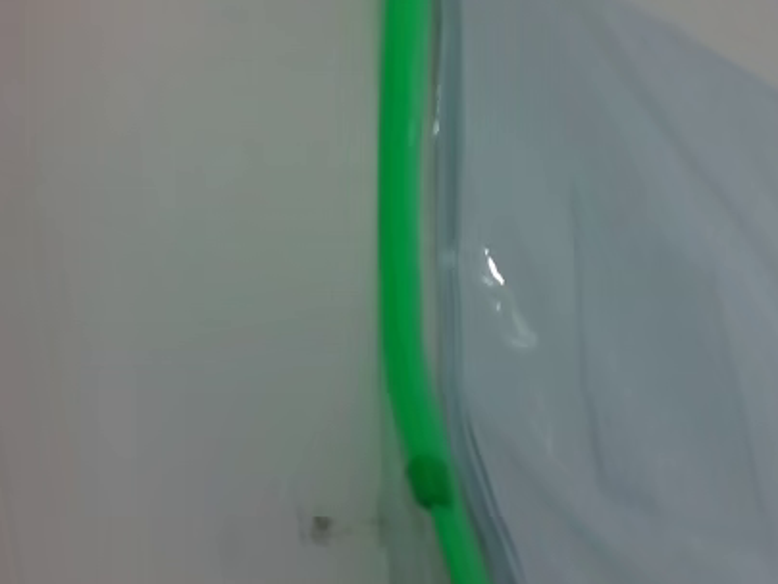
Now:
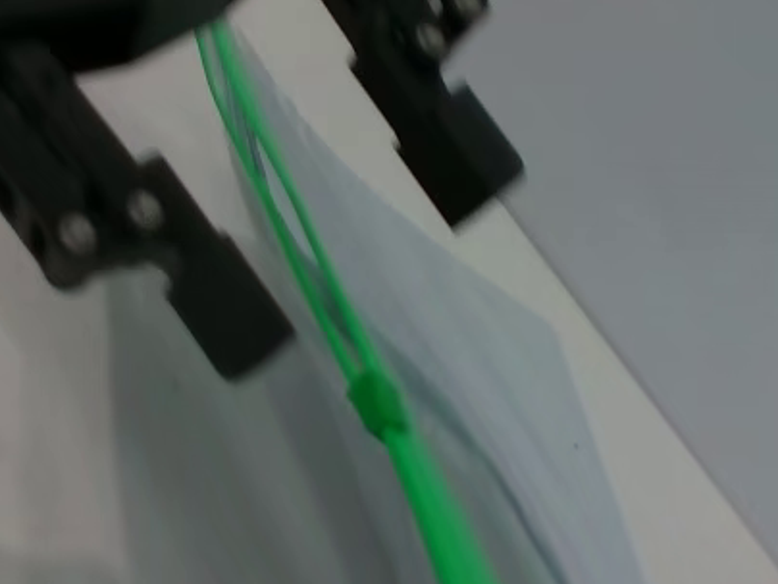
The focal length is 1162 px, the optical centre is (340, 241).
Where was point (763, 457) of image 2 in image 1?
out of view
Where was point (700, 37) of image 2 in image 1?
out of view
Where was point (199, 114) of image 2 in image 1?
out of view
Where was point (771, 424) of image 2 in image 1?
out of view
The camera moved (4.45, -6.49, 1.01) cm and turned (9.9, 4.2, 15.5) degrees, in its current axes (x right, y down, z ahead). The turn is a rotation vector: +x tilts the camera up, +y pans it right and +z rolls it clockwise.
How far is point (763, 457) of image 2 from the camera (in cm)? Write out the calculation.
In image 1: out of view, so can't triangulate
Estimated depth ~ 44.6 cm
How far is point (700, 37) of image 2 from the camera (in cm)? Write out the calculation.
In image 1: out of view, so can't triangulate
Estimated depth ~ 45.3 cm
